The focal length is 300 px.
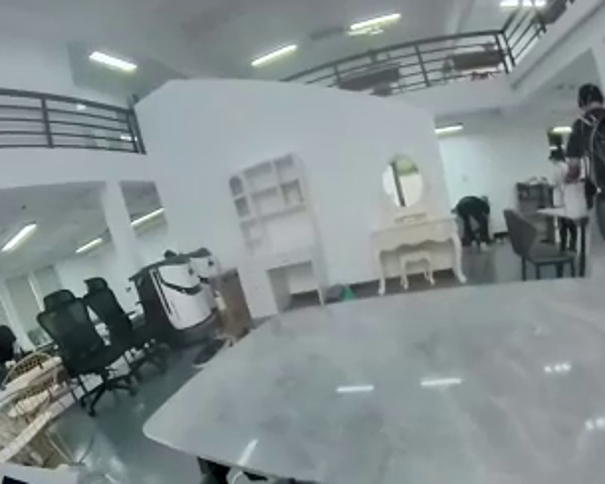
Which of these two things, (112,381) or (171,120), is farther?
(171,120)

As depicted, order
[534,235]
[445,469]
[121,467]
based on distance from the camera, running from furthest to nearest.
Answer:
[534,235] → [121,467] → [445,469]

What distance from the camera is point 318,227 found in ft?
12.654

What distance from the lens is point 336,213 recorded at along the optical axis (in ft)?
12.418

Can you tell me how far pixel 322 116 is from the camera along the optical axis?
12.100 ft

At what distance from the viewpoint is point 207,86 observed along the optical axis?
396.9 centimetres

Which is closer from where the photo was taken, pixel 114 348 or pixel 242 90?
pixel 114 348

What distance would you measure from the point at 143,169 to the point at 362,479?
4.826 m

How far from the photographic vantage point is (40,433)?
94.1 cm

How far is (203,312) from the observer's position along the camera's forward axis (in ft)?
11.415

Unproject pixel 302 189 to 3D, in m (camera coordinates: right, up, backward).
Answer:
(0.000, 0.652, -3.773)

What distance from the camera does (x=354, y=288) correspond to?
3.860m

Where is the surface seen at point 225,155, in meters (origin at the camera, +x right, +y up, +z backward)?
(-1.018, 1.178, -4.024)

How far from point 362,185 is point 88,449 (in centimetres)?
381.3

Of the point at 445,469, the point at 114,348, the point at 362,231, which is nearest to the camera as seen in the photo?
the point at 445,469

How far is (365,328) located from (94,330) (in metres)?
2.991

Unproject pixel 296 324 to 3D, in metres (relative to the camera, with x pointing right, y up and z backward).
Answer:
(-0.017, -0.233, -0.824)

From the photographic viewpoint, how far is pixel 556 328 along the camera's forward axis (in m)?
0.460

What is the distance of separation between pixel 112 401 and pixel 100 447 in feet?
2.517

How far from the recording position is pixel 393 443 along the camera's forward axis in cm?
29.4

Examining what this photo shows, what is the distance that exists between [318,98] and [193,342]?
331.7 cm

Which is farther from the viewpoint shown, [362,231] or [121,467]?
[362,231]

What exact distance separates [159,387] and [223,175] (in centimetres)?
282.6
